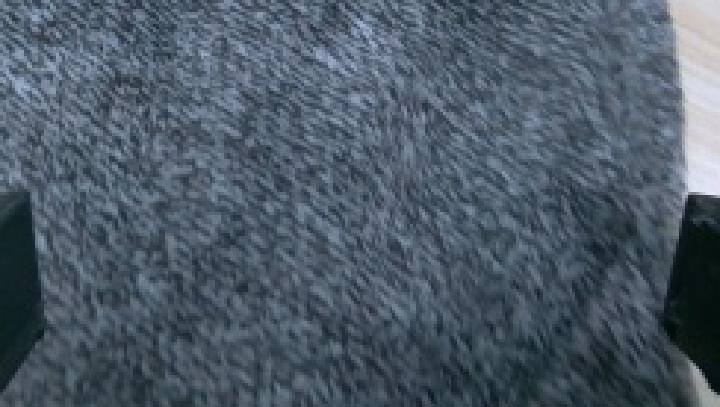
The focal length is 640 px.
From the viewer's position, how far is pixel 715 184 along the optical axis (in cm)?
15.0

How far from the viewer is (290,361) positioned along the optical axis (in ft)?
0.359

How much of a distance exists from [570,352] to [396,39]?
0.072 metres

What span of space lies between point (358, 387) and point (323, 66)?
0.066 metres

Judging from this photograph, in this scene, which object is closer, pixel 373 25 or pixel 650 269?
pixel 650 269

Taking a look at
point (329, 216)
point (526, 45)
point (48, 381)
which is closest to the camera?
point (48, 381)

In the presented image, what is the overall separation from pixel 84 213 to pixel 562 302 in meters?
0.088

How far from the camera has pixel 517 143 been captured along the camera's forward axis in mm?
131

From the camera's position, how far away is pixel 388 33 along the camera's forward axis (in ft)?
0.466

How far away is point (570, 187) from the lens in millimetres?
127

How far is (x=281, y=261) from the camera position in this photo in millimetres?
117

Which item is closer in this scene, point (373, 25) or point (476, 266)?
point (476, 266)

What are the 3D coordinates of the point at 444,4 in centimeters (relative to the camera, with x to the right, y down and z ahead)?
(1.9, -4.5, 14.6)

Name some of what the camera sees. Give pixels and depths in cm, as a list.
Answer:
- grey cloth (320, 213): 12.2 cm

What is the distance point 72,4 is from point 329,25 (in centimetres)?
5.8

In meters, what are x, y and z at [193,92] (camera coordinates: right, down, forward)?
(-0.035, -0.023, 0.129)

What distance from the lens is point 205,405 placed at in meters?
0.104

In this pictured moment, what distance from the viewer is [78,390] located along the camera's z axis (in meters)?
0.102
